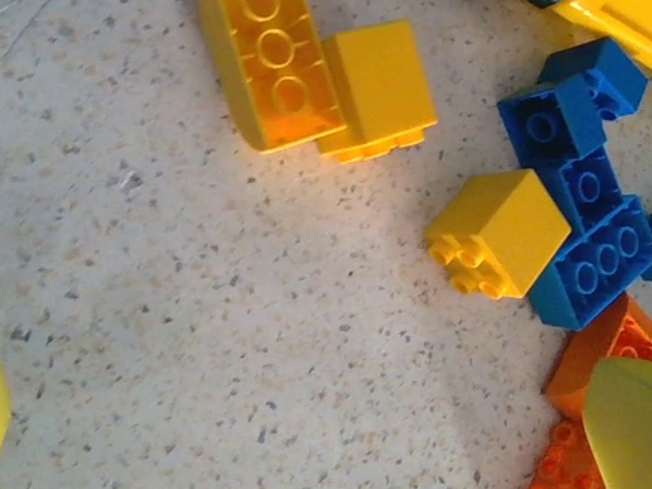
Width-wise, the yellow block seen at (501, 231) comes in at 5.1 cm.
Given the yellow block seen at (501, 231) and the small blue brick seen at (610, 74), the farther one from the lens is the small blue brick.
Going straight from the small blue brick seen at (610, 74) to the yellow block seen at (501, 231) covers 9.5 cm.
